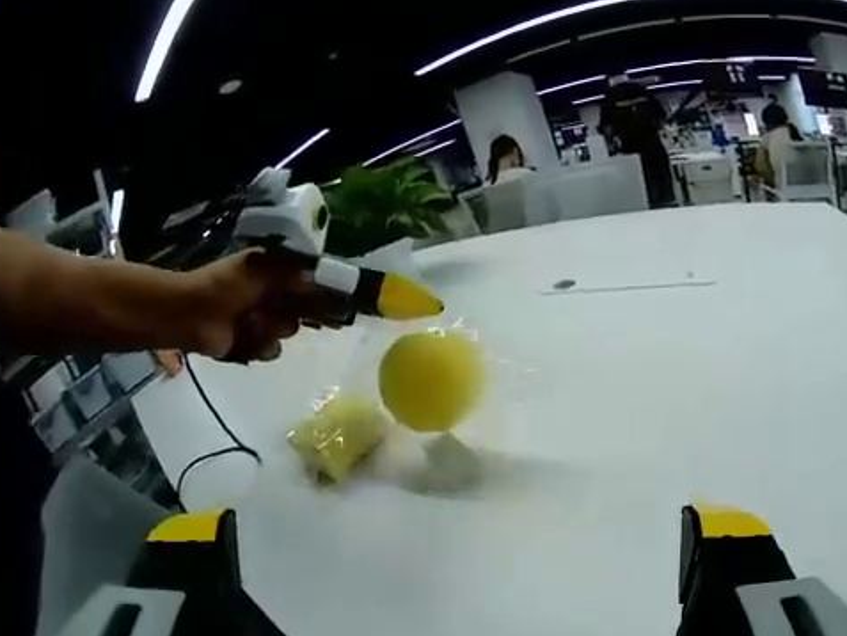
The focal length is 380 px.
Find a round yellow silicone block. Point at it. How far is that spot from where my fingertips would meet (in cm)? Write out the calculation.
Where the fingertips would meet: pixel (491, 503), depth ≈ 12.8 cm
Round yellow silicone block: pixel (430, 373), depth ≈ 27.1 cm
Ahead = object depth - fingertip depth = 27.1 - 12.8 = 14.3 cm
Right of the fingertips ≈ -3.3 cm
Down from the fingertips ≈ -3.8 cm
Straight-line distance = √(ahead² + right² + down²) = √(14.3² + (-3.3)² + (-3.8)²) = 15.2 cm
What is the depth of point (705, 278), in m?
0.461
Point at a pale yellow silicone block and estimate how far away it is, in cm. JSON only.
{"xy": [347, 427], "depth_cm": 34.9}
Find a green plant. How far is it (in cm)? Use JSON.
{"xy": [379, 205], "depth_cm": 77.8}
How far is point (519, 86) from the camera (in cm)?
406.4
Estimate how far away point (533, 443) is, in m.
0.303
